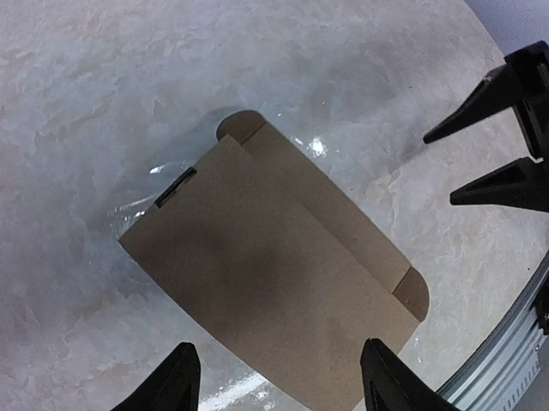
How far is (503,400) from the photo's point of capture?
25.0 centimetres

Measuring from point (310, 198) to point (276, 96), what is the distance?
92mm

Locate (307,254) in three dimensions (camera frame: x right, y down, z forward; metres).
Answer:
(0.019, 0.029, 0.175)

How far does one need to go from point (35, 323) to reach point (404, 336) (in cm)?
27.4

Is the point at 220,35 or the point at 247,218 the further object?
the point at 220,35

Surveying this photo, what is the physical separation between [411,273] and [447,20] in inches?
14.72

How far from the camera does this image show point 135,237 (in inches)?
6.09

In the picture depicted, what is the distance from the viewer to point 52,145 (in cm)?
19.8

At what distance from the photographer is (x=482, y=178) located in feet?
0.586

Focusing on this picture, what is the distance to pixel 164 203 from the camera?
0.162 metres

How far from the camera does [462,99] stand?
12.17 inches

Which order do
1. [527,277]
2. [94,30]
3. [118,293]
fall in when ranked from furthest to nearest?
1. [527,277]
2. [94,30]
3. [118,293]

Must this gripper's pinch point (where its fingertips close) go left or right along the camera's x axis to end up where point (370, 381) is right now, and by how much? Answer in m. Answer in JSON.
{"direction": "right", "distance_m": 0.029}

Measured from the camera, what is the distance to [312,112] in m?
0.253

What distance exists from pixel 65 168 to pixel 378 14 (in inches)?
14.58

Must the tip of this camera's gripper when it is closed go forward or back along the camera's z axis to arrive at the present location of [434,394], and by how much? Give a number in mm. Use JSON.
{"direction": "back", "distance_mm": 38}

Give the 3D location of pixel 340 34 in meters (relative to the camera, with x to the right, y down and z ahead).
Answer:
(0.069, -0.181, 0.280)

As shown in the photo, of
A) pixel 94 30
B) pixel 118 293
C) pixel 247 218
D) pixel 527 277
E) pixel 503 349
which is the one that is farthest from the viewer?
pixel 527 277

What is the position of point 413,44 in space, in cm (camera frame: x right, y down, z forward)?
(16.9, -19.7, 30.7)

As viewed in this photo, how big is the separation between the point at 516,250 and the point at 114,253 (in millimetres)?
429

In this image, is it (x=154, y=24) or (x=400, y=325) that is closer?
(x=400, y=325)

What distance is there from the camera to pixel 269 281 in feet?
0.550

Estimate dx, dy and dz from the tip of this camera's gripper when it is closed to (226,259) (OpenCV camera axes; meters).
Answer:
(-0.028, -0.021, 0.070)

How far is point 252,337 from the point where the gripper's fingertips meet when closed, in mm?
71

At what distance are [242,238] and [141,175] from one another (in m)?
0.102

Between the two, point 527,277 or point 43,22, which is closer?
point 43,22

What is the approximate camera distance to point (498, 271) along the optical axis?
0.911 ft
